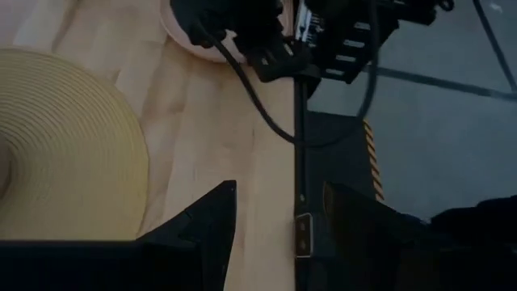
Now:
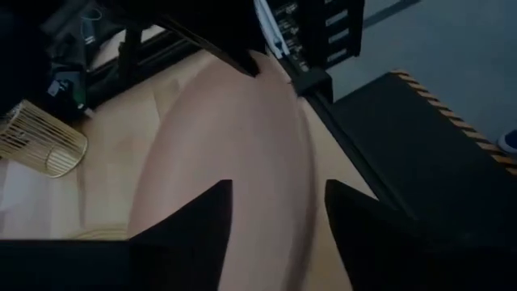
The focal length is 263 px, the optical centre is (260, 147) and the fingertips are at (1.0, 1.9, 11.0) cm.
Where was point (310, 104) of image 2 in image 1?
[294, 86]
